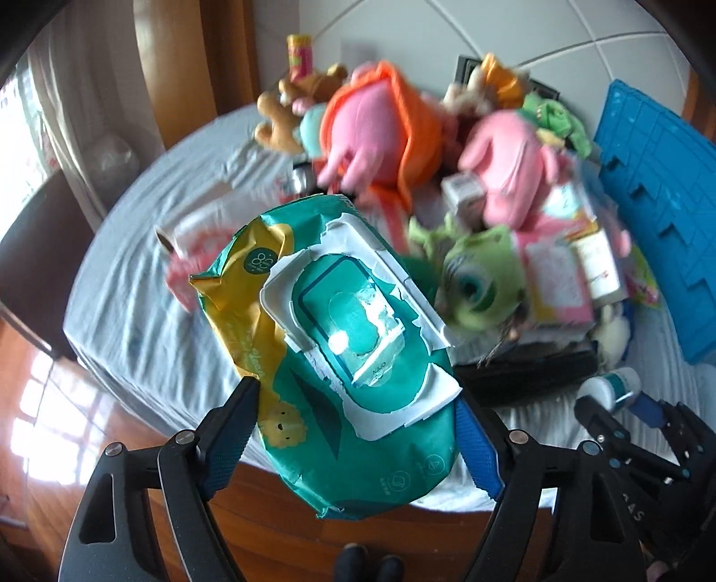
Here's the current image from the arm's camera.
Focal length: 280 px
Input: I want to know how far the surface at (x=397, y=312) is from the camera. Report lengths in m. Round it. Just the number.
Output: 0.10
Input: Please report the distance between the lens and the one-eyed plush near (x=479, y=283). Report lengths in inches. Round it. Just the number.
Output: 7
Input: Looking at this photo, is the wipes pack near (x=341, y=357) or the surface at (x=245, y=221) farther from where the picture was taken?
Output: surface at (x=245, y=221)
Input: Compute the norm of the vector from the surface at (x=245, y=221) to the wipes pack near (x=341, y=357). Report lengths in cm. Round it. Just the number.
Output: 17
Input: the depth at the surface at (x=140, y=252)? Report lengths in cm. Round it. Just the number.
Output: 28
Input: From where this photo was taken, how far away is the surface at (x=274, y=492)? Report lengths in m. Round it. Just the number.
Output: 0.74
